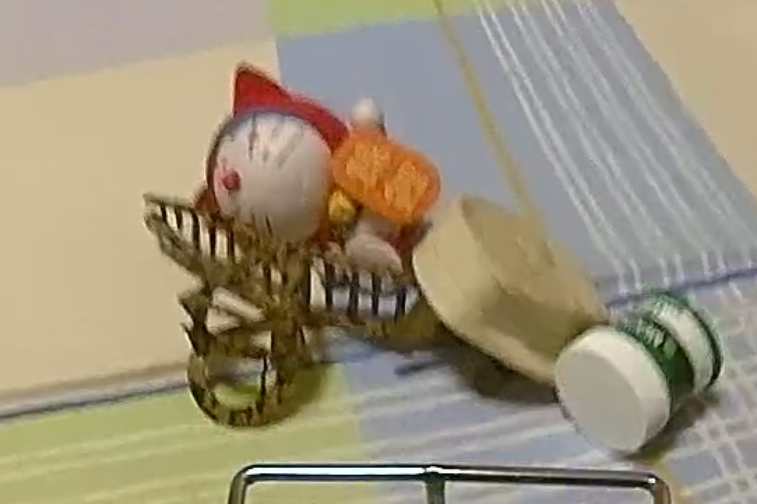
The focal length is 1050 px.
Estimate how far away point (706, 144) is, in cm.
36.3
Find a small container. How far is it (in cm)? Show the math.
Location: (627, 373)
Edges: (574, 424), (700, 312)
Span in the image = √((700 − 574)² + (424 − 312)²) = 169 px
Actual span ≈ 4.3 cm
Depth = focal length × actual span / span in the image = 1050 × 4.3 / 169 = 26.7 cm
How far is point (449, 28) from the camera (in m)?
0.418
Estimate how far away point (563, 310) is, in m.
0.262
